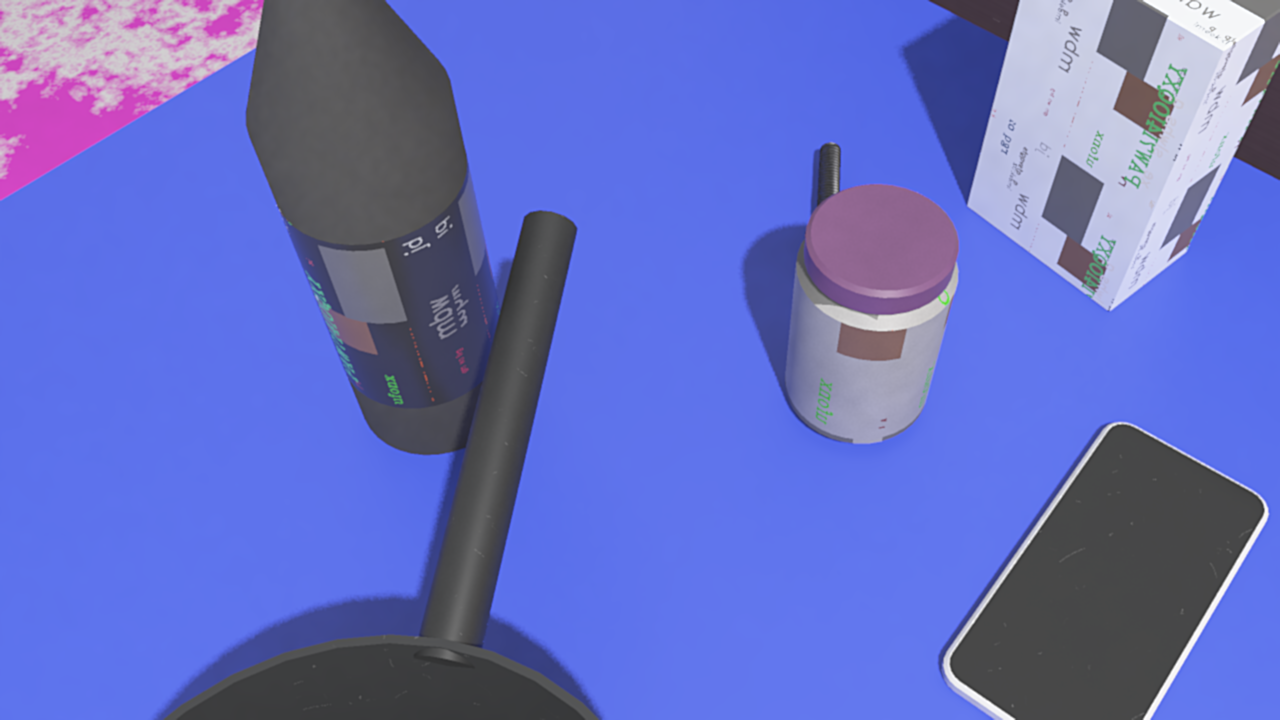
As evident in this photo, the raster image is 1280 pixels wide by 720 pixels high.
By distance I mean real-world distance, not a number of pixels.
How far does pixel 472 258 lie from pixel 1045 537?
0.897ft

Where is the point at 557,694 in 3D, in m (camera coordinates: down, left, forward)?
(0.106, 0.026, 0.383)

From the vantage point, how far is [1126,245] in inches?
22.51

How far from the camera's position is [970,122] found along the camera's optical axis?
2.264 ft

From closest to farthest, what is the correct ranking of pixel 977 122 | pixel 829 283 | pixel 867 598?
pixel 829 283, pixel 867 598, pixel 977 122

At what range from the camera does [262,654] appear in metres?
0.518

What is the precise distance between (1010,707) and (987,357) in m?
0.180

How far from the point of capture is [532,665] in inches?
20.08

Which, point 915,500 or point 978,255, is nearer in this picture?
point 915,500

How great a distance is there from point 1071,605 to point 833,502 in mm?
109

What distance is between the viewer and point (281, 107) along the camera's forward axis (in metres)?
0.415

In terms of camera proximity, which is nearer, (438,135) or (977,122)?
(438,135)

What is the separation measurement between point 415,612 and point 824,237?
0.779 ft

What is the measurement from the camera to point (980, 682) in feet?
1.606

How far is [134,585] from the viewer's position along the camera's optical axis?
0.540 m

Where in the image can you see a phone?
(1107, 586)

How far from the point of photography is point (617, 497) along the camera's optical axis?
1.824 feet

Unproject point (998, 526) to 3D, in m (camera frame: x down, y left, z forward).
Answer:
(0.074, -0.160, 0.539)
